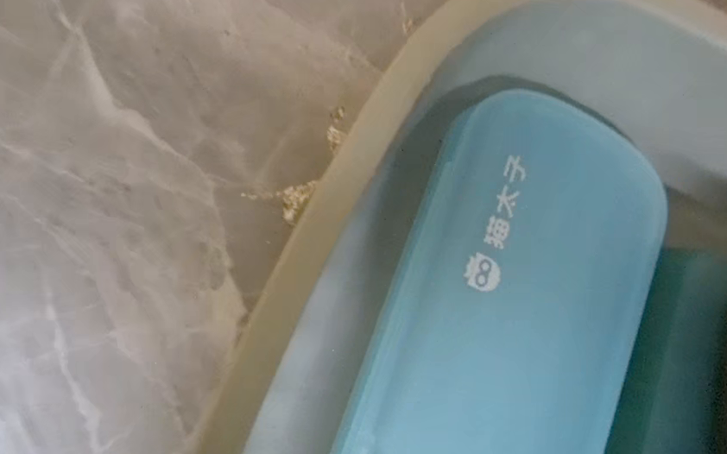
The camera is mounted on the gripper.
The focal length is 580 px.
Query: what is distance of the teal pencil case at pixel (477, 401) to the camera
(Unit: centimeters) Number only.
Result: 16.6
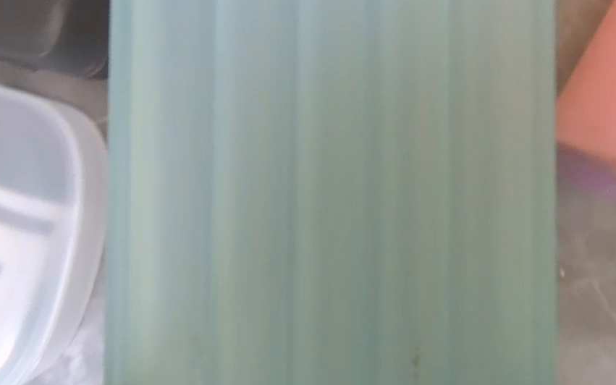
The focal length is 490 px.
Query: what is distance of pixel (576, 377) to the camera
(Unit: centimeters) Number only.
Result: 12.9
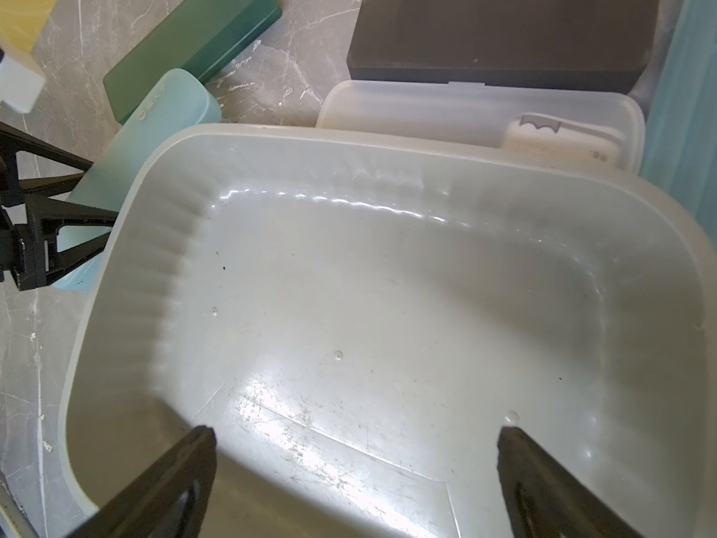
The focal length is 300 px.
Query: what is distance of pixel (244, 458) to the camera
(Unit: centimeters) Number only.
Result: 23.1
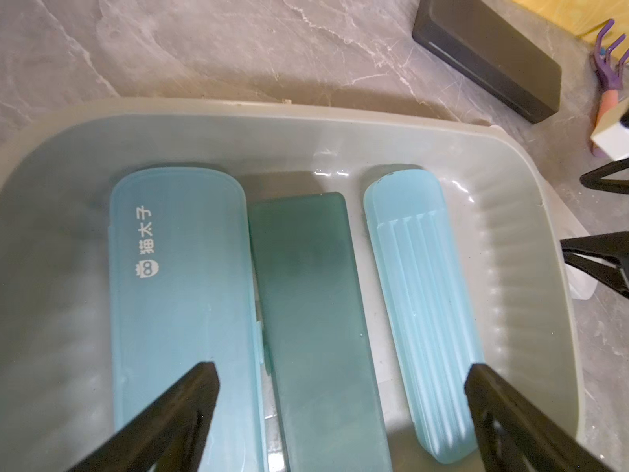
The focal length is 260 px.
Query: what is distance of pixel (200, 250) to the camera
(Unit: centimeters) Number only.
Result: 16.7
